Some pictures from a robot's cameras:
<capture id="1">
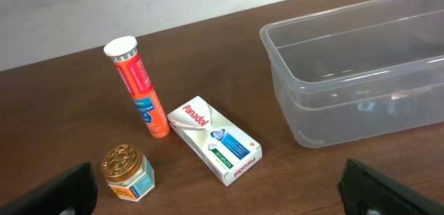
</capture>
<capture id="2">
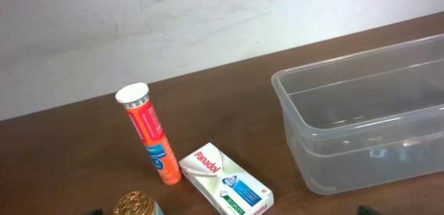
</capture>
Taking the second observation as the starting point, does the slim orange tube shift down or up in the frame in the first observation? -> up
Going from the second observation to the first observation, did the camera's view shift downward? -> yes
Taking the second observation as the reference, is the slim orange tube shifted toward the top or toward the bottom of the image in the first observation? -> toward the top
